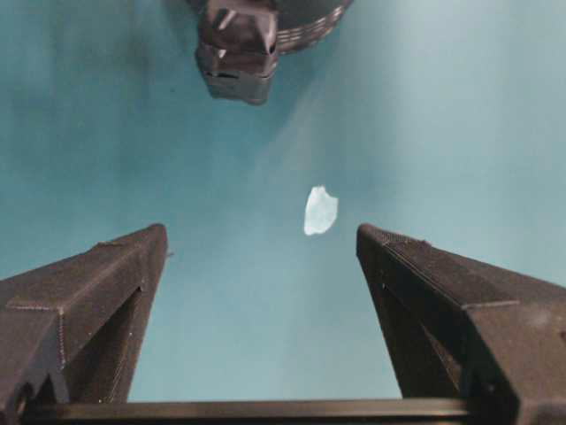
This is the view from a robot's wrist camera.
Query: If you measured straight from point column 70, row 109 to point column 387, row 232 with a ruler, what would you get?
Result: 13.2 centimetres
Query: Now determine: point column 387, row 232 or point column 218, row 356, which is farther from the camera?
Result: point column 218, row 356
Query: Is point column 87, row 177 more in the foreground than point column 437, row 395? Answer yes or no.
Result: no
Query: Distance of point column 485, row 104 from the lens?
Result: 21.5 centimetres
